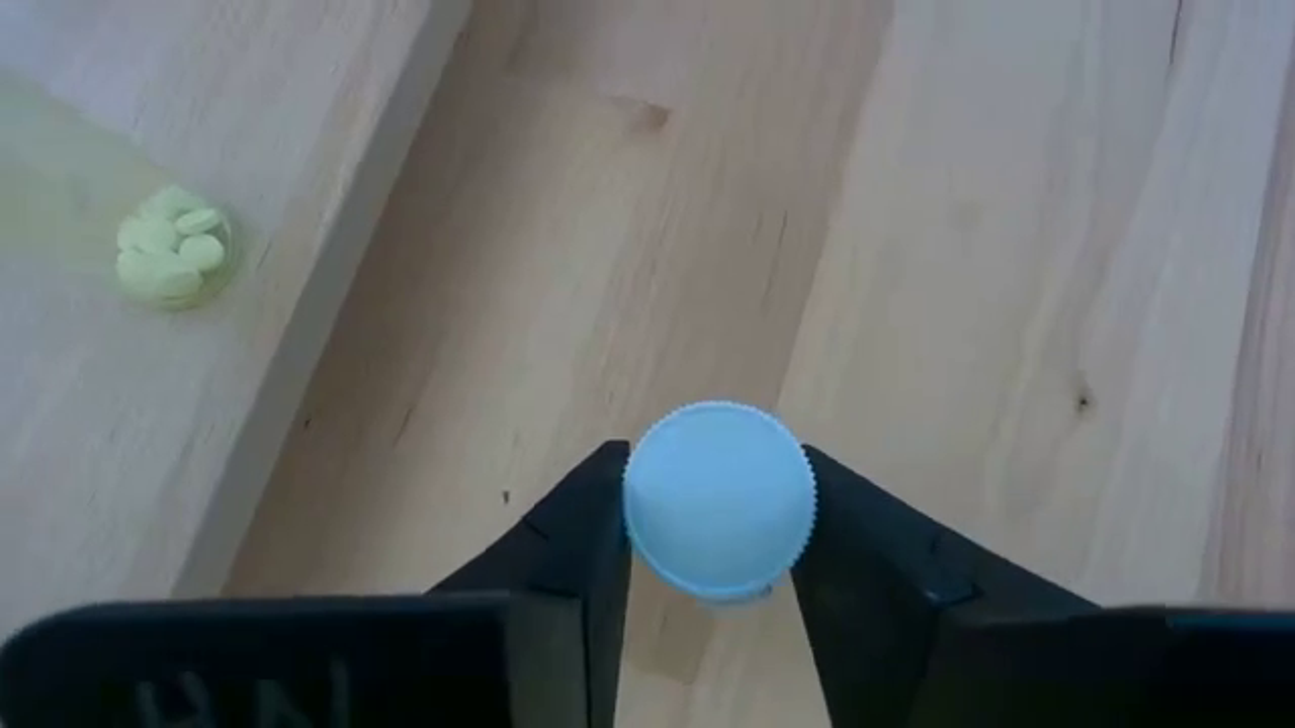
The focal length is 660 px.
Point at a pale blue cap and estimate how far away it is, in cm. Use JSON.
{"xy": [717, 472], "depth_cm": 8.8}
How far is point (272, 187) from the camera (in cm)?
12.4
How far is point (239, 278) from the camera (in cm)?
12.1
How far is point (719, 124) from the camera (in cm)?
16.8
